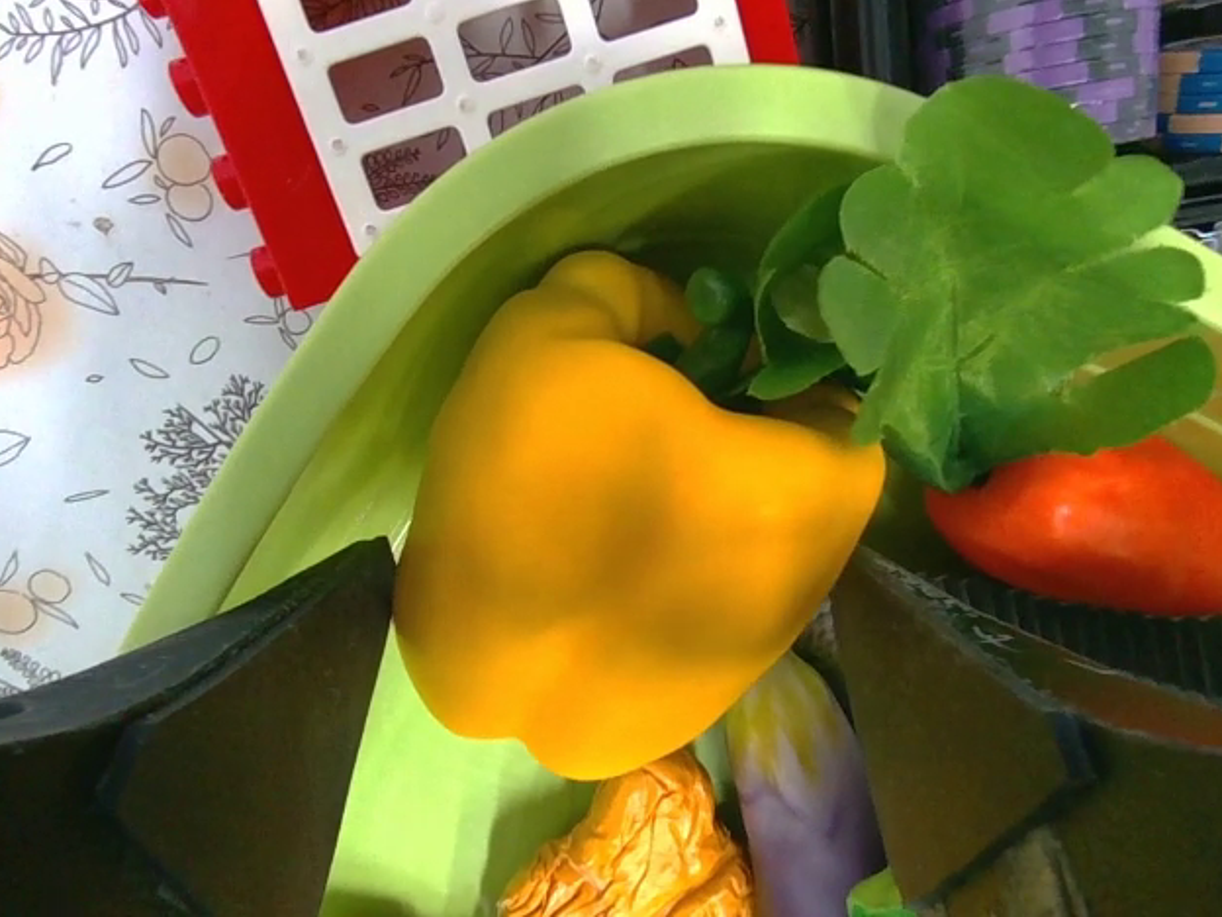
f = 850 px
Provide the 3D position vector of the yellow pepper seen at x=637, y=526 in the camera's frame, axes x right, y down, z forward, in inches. (0.1, 0.4, 4.4)
